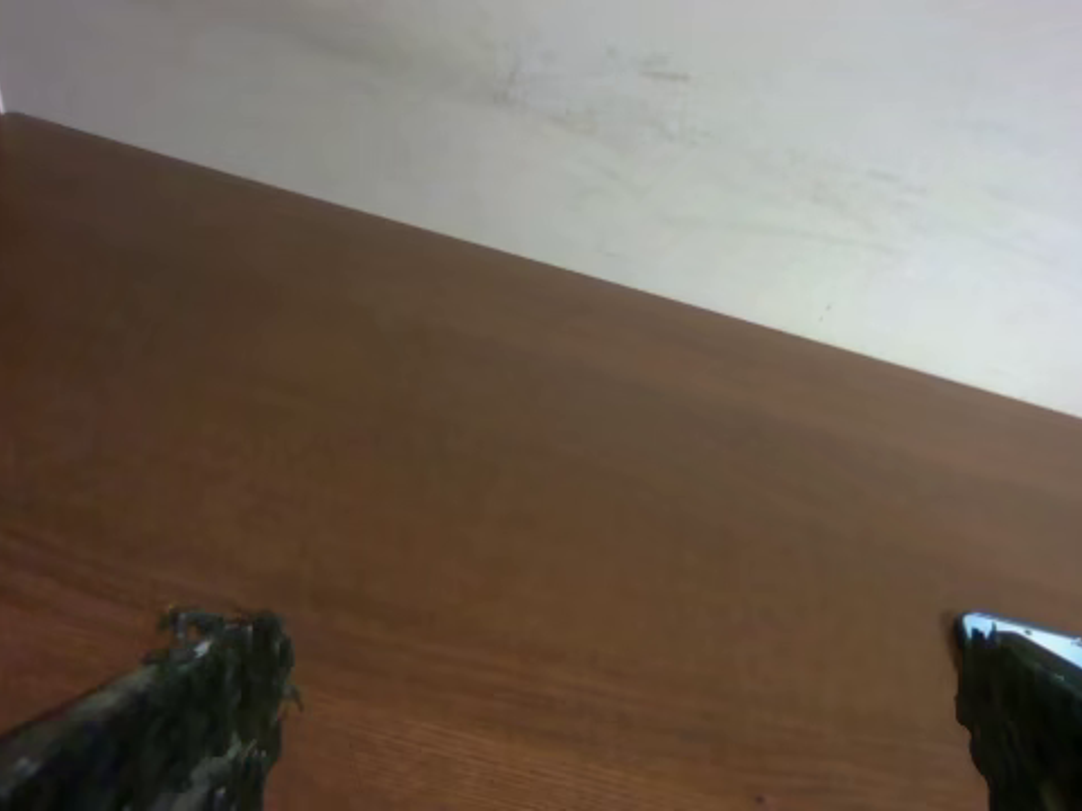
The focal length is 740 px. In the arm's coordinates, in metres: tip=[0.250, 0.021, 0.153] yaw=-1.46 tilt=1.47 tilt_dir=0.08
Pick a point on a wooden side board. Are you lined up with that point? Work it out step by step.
Wooden side board: at (616, 526)
Spot straight below the gripper: below the image
Offset right in the image ≈ 0.029 m
Offset up in the image ≈ 0.219 m
Image right, in the arm's axes = (cos(yaw), sin(yaw)) = (cos(-1.46), sin(-1.46)) = (0.111, -0.994)
Image up, in the arm's axes = (-sin(yaw), cos(yaw)) = (0.994, 0.111)
Move = offset right × image right + offset up × image up = 0.029 × (0.111, -0.994) + 0.219 × (0.994, 0.111) = (0.221, -0.005) m
Target = tip + move = (0.250, 0.021) + (0.221, -0.005) = (0.471, 0.016) m
Distance to move = √(0.221² + (-0.005)²) = 0.221 m
Lined up (within 0.02 m)? 0.221 ≥ 0.02, so no
